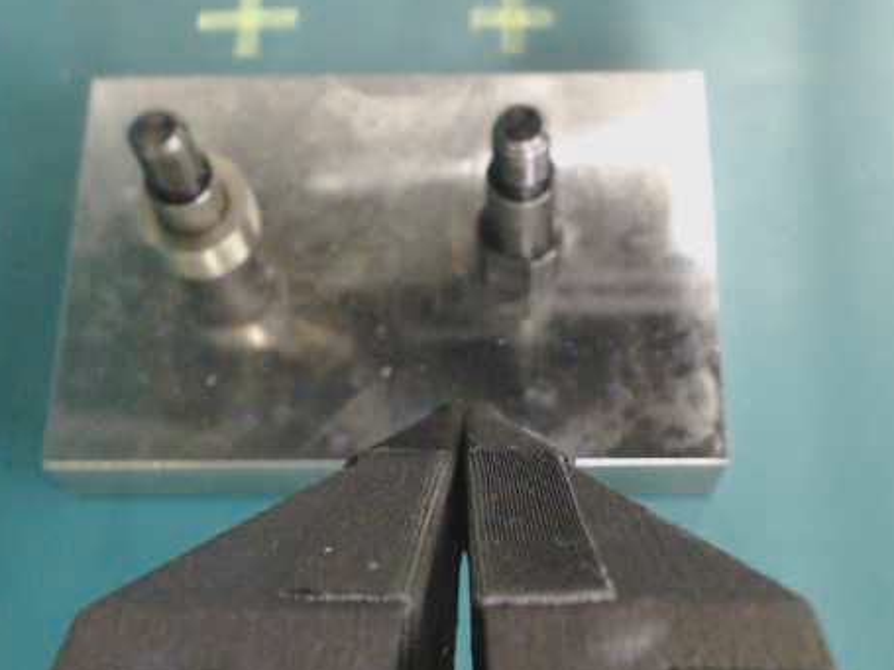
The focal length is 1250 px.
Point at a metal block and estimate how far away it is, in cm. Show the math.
Pixel: (364, 167)
Endpoints: (67, 281), (716, 281)
Size in pixels = 716 - 67 = 649 px
True size ≈ 14.6 cm
Depth = focal length * true size / size in pixels = 1250 * 14.6 / 649 = 28.1 cm
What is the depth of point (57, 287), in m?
0.306
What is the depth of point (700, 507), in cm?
28.4
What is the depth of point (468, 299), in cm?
27.9
